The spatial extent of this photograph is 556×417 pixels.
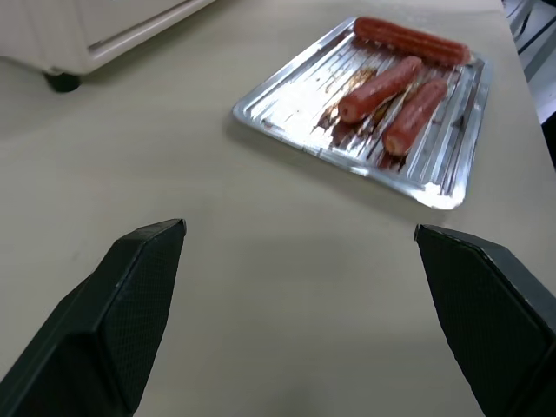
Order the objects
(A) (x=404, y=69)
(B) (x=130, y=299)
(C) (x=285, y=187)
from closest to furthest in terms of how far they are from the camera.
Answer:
(B) (x=130, y=299) < (C) (x=285, y=187) < (A) (x=404, y=69)

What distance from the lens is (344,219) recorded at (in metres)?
0.17

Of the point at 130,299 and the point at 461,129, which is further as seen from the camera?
the point at 461,129

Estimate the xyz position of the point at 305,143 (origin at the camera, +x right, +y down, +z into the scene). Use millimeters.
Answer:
(16, -39, 201)

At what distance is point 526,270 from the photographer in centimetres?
6.7

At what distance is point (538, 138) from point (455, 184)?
96 mm

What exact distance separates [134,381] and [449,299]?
71mm

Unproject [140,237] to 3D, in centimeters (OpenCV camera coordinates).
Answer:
(-3.1, 0.6, 7.8)

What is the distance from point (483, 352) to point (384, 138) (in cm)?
16.1

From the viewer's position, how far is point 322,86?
0.825 ft

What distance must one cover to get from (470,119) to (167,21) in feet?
0.75

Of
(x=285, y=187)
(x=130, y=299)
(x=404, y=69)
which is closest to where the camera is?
(x=130, y=299)

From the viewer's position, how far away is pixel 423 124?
21.6cm

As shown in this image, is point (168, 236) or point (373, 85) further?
point (373, 85)

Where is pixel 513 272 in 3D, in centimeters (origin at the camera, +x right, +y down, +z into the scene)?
(4.6, 1.2, 6.7)

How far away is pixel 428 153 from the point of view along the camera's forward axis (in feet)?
0.69

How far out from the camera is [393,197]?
7.20 inches

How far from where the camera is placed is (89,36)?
0.650 ft

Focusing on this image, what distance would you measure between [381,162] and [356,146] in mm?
19

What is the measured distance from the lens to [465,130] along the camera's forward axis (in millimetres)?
228

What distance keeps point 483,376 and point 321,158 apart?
0.14m

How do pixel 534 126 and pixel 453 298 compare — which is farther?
pixel 534 126

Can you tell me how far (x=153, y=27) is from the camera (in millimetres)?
238
